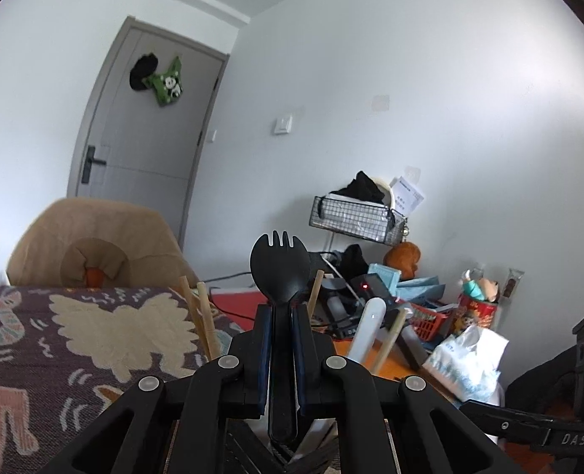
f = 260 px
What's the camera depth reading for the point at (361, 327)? 11.6 cm
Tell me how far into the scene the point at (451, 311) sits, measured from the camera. 52.8 cm
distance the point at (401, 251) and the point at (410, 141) 35.4 cm
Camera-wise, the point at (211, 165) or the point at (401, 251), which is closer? The point at (401, 251)
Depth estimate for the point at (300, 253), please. 14.3 cm
